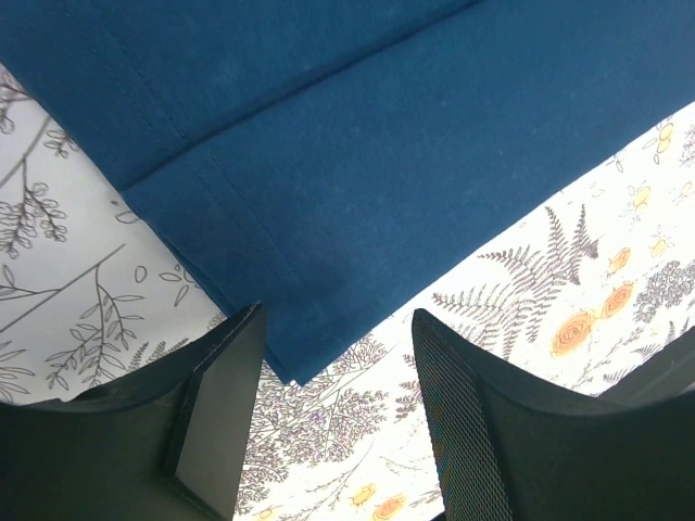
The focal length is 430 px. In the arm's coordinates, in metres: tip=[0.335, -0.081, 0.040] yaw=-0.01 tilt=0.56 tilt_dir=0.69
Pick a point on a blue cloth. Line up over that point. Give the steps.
Blue cloth: at (321, 200)
Where the gripper would land: (309, 282)
Offset right in the image ≈ 0.006 m
Offset up in the image ≈ 0.034 m
Image right, in the arm's axes = (cos(yaw), sin(yaw)) = (cos(-0.01), sin(-0.01)) = (1.000, -0.010)
Image up, in the arm's axes = (-sin(yaw), cos(yaw)) = (0.010, 1.000)
Move = offset right * image right + offset up * image up = 0.006 * (1.000, -0.010) + 0.034 * (0.010, 1.000) = (0.006, 0.034) m
New position = tip + move = (0.335, -0.081) + (0.006, 0.034) = (0.341, -0.047) m
Distance to move = sqrt(0.006^2 + 0.034^2) = 0.035 m
Already lined up (within 0.02 m)? 0.035 >= 0.02, so no
